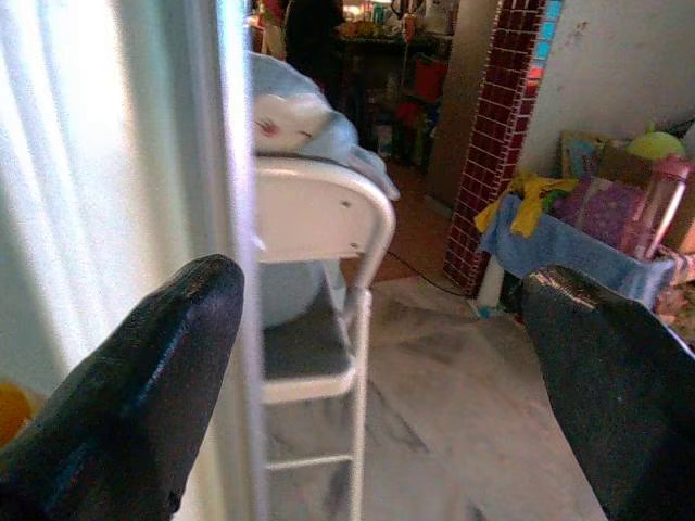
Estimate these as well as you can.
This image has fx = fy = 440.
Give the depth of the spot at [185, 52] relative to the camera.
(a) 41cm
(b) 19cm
(b) 19cm
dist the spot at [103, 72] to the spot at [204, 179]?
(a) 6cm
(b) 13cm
(a) 6cm
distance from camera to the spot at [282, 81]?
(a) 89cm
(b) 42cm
(b) 42cm
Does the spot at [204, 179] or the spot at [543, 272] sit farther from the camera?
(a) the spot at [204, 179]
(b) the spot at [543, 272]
(a) the spot at [204, 179]
